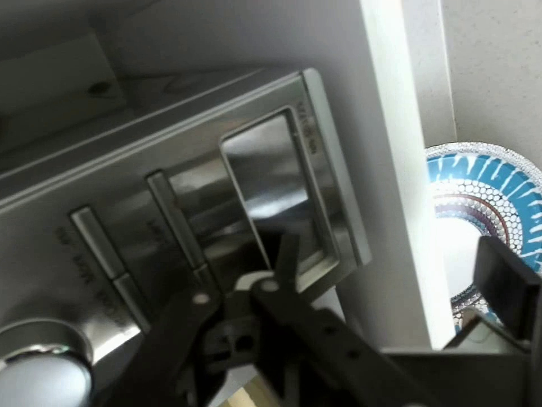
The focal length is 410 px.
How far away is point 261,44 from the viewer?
0.19m

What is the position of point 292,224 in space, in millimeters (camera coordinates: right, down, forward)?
(8, 8, 153)

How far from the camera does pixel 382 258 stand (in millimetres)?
195

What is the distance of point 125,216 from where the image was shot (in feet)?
0.40

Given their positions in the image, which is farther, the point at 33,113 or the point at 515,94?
the point at 515,94

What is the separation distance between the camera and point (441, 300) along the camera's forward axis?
19.7 cm

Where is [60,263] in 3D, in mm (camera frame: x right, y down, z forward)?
(-56, 16, 115)

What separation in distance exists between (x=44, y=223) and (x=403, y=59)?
0.13m

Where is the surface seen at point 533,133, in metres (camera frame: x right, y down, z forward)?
(0.418, -0.112, 0.627)

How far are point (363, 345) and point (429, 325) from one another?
0.428ft

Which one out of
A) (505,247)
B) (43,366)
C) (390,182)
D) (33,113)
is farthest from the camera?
(33,113)

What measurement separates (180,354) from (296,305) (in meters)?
0.03

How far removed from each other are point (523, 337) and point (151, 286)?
117 millimetres

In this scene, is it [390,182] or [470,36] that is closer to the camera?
[390,182]

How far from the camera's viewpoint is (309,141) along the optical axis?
148mm

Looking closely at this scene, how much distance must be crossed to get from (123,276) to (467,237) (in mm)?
673

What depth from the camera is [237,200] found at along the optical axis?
0.14 m

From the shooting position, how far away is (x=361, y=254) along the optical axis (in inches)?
6.83

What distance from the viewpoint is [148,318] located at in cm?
13.1

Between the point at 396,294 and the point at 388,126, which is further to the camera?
the point at 396,294

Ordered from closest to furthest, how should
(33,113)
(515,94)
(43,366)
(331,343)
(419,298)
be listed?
(331,343), (43,366), (419,298), (33,113), (515,94)

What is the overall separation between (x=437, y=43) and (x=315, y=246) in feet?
2.10

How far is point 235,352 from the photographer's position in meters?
0.12
